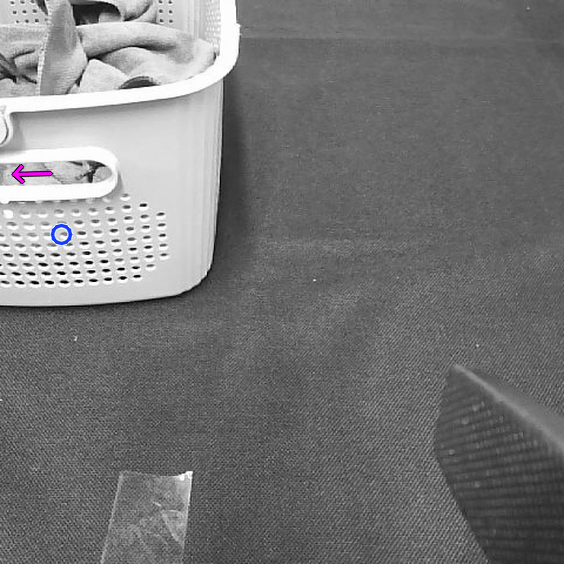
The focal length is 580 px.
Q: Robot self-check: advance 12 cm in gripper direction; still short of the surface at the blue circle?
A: Yes.
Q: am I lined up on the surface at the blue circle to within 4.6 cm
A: No.
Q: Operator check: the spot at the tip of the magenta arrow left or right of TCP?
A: Looks like left.
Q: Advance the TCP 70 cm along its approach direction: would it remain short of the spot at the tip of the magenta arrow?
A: No.
